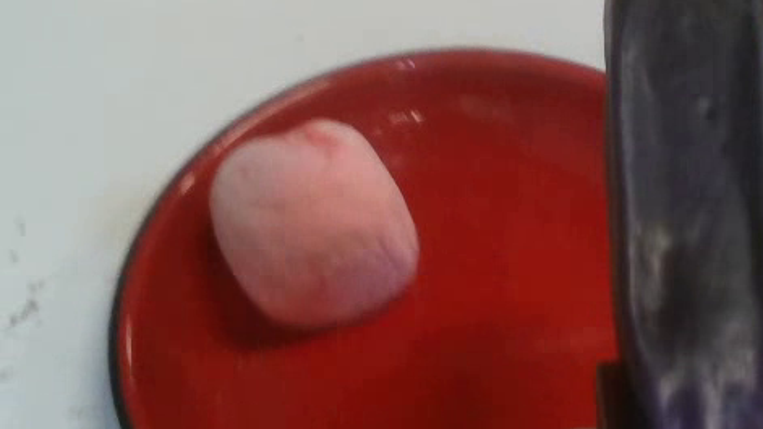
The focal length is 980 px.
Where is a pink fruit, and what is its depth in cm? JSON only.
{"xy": [313, 225], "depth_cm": 33.2}
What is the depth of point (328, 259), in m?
0.339
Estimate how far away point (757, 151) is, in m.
0.180
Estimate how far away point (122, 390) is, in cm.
31.6
